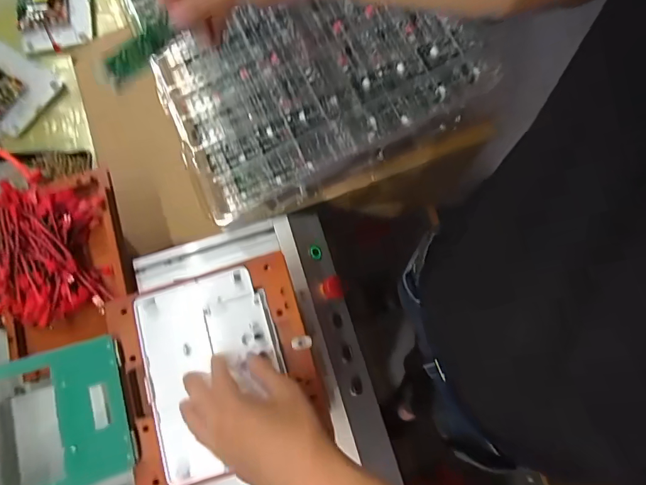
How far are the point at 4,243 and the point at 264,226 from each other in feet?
1.019

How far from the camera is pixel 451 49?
490 mm

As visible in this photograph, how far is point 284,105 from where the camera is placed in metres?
0.497

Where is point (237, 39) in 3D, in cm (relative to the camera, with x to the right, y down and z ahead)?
(-11.3, -26.7, 51.7)

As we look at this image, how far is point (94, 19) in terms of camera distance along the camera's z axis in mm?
736

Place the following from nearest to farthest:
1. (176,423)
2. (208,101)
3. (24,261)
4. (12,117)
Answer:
(176,423) < (24,261) < (208,101) < (12,117)

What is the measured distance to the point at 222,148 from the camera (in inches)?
19.80

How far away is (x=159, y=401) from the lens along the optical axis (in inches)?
16.55

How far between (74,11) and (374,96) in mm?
617

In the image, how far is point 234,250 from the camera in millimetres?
510

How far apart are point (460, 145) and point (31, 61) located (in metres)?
0.761

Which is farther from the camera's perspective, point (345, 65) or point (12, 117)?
point (12, 117)

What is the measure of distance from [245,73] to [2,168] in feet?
1.329

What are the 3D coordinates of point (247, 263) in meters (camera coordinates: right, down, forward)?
(-0.083, 0.022, 0.442)

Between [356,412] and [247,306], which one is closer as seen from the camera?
[247,306]

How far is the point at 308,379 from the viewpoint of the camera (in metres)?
0.427

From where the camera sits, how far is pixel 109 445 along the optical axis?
39.5cm

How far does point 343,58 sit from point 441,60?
0.400 feet

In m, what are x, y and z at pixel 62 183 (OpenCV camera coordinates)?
(-0.332, -0.075, 0.504)

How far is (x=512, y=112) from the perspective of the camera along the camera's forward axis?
56.0 centimetres

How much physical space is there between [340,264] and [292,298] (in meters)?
0.647

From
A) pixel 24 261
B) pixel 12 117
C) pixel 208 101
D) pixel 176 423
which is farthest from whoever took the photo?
pixel 12 117

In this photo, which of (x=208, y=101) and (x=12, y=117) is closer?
(x=208, y=101)
